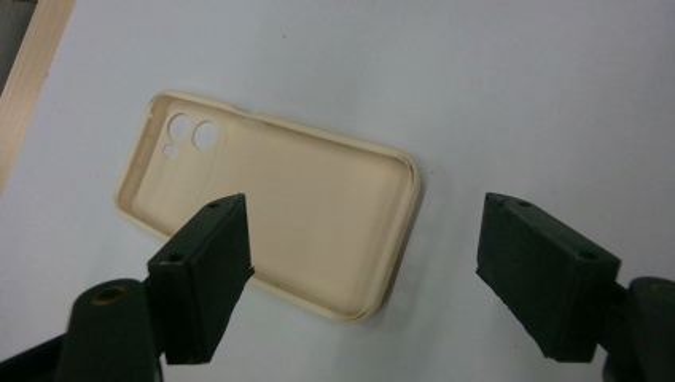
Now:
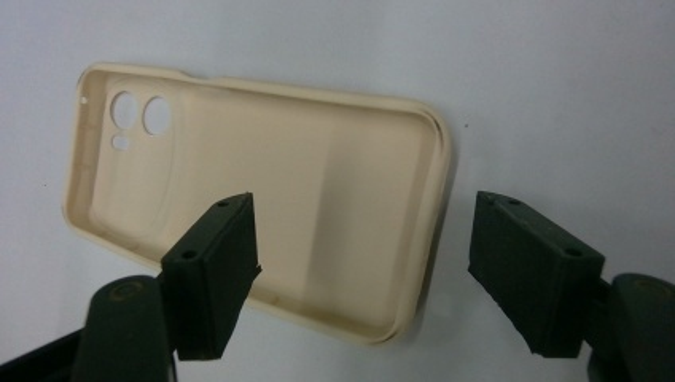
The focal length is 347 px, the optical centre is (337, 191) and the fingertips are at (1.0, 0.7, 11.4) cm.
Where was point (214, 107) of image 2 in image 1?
[251, 135]
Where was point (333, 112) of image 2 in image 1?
[338, 150]
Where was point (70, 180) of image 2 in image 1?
[125, 174]
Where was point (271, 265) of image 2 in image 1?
[271, 255]
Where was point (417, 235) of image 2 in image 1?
[389, 244]
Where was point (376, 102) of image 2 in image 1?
[370, 147]
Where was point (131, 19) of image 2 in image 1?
[200, 62]
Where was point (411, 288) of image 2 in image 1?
[379, 284]
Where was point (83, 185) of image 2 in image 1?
[133, 180]
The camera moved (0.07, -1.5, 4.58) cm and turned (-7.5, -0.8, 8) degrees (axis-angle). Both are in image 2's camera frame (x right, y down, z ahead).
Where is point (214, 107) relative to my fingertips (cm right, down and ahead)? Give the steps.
Match in image 1: (251, 135)
Lens distortion: small
Corrected for the turn = (251, 135) rotated by (7.5, 0.8, -8) degrees = (243, 100)
Parallax in x = 243 - 214 = 29 px
Pixels from centre = 243 - 337 = -94 px
Depth = (focal length * move right - pixels from centre * move ahead) / parallax = (347 * 0.07 - (-94) * 4.58) / 29 = (24.29 - (-430.52)) / 29 = 454.81 / 29 = 15.7 cm
Right of the camera = (x - centre x) * depth / focal length = (214 - 337) * 15.7 / 347 = -5.6 cm
Down from the camera = (y - centre y) * depth / focal length = (107 - 191) * 15.7 / 347 = -3.8 cm
Offset = (right, down, depth) - fingertips = (-5.6, -3.8, 15.7) - (1.0, 0.7, 11.4) = (-6.6, -4.5, 4.3) cm
If I closed now, would that point be between the fingertips? no
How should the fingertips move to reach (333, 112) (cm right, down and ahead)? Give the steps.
Match in image 1: (338, 150)
Lens distortion: small
Corrected for the turn = (338, 150) rotated by (7.5, 0.8, -8) degrees = (334, 103)
Parallax in y = 103 - 112 = -9 px, too small to triangulate
Depth: about 13.1 cm
Right of the camera = (x - centre x) * depth / focal length = (333 - 337) * 13.1 / 347 = -0.2 cm
Down from the camera = (y - centre y) * depth / focal length = (112 - 191) * 13.1 / 347 = -3.0 cm
Offset = (right, down, depth) - fingertips = (-0.2, -3.0, 13.1) - (1.0, 0.7, 11.4) = (-1.2, -3.7, 1.7) cm
If I closed now, would that point be between the fingertips? no
